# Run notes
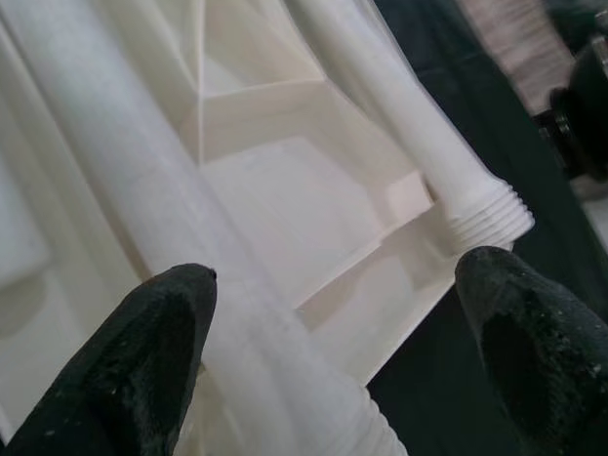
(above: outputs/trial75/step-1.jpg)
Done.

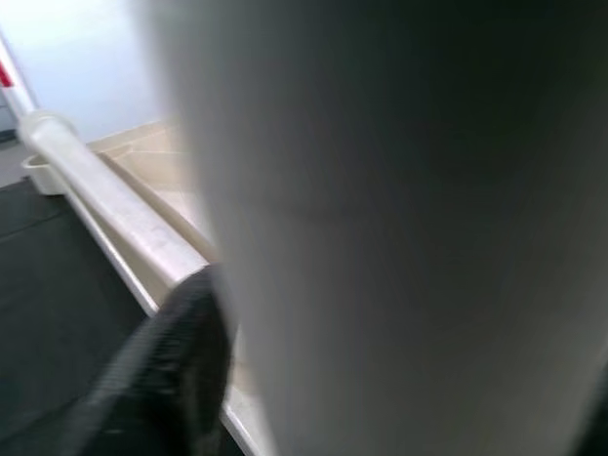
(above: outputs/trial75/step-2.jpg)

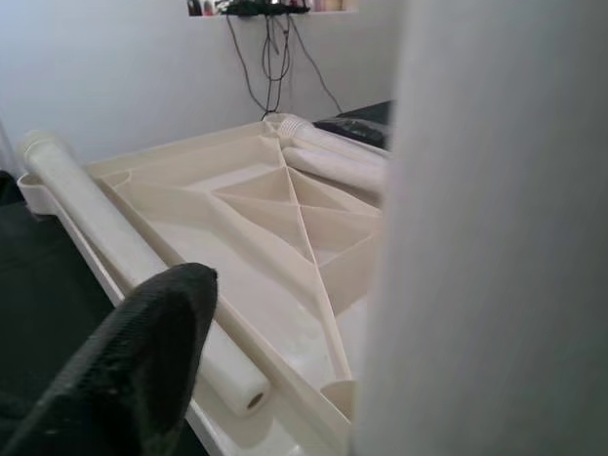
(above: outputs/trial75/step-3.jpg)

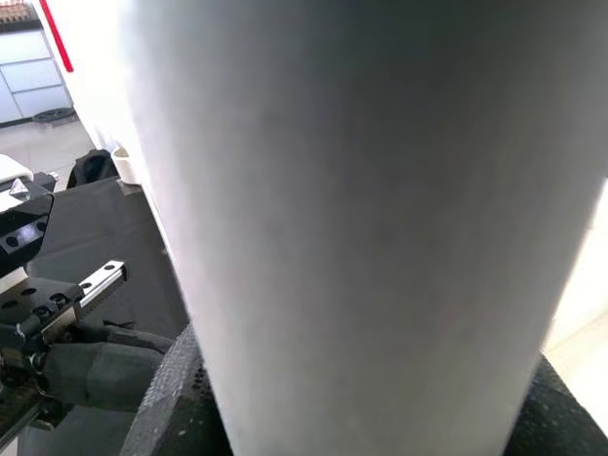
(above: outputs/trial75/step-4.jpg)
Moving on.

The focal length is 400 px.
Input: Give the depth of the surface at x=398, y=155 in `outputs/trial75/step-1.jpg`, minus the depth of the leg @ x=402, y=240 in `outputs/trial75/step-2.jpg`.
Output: 254 millimeters
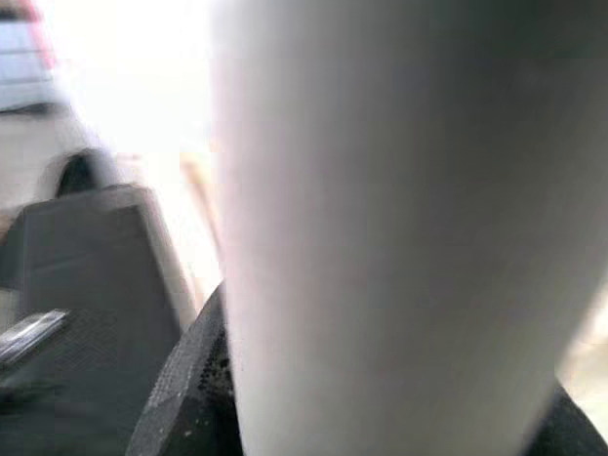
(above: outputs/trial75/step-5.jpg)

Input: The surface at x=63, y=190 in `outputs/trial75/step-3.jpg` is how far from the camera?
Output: About 333 millimeters
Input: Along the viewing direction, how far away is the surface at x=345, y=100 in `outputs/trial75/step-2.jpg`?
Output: About 55 millimeters
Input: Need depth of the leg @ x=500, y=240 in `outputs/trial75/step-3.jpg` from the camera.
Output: About 72 millimeters
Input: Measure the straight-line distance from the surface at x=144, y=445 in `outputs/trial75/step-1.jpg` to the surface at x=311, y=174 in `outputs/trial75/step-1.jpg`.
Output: About 211 millimeters
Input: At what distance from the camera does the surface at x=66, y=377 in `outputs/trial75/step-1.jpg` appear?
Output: About 61 millimeters
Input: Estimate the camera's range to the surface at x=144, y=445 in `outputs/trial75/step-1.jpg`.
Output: About 68 millimeters
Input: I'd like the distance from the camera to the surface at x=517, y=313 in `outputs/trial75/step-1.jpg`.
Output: About 73 millimeters
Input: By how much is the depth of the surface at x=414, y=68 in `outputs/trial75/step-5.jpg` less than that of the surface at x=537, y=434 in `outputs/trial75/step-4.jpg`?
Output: 22 millimeters
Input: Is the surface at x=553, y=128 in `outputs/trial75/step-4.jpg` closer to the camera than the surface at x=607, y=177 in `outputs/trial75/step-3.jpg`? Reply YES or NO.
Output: YES
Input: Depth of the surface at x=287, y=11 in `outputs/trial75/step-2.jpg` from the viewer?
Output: About 58 millimeters
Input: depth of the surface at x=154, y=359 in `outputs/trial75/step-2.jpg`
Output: About 62 millimeters
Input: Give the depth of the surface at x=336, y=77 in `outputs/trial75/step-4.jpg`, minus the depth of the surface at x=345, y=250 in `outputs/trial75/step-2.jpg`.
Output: -21 millimeters
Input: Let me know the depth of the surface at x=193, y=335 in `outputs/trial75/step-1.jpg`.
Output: About 87 millimeters
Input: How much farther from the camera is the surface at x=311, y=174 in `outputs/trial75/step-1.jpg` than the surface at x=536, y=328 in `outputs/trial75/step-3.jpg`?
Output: 193 millimeters
